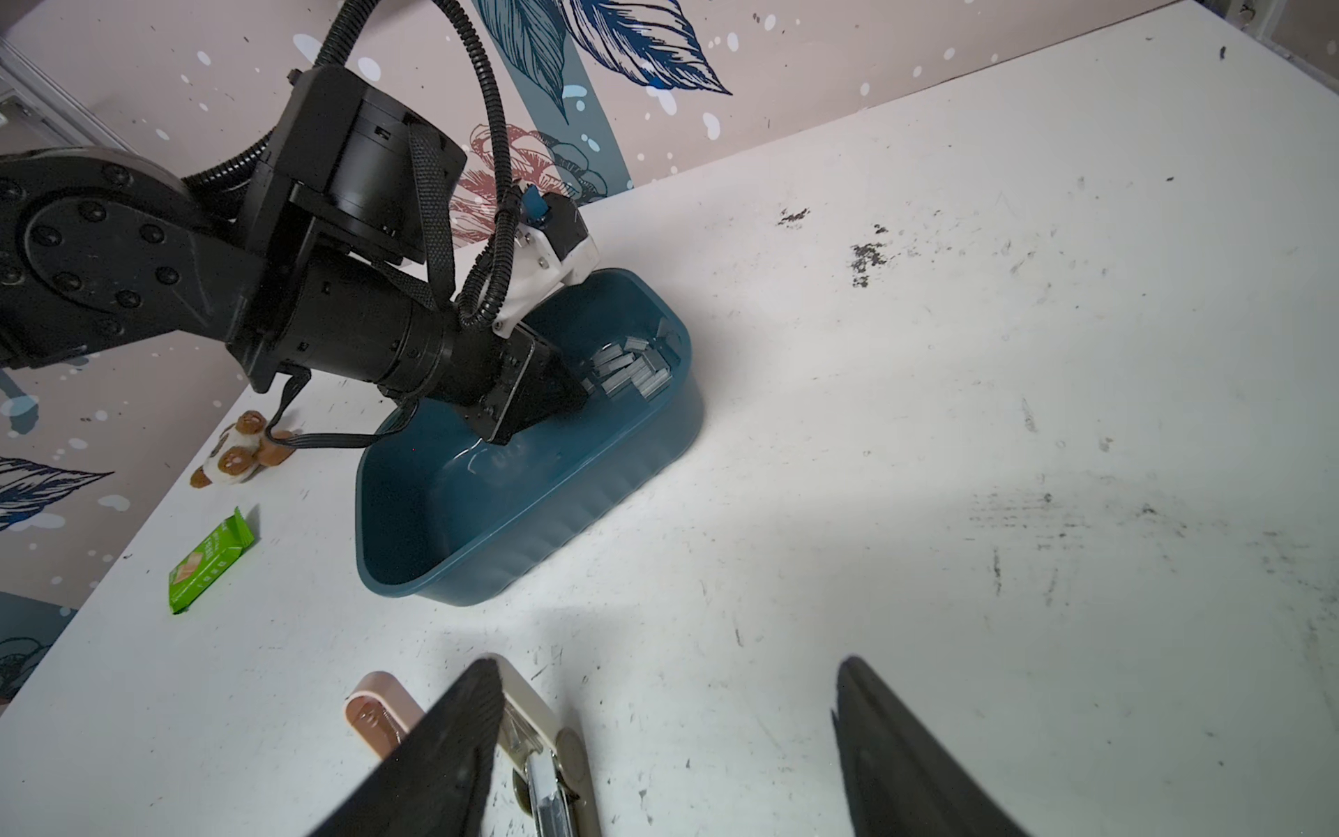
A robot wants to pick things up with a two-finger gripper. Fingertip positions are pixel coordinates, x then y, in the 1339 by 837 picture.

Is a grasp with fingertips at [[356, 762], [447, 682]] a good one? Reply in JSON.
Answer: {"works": true}

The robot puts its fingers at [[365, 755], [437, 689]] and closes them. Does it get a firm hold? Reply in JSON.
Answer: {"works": true}

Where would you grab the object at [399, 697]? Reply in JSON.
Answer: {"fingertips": [[375, 778], [421, 657]]}

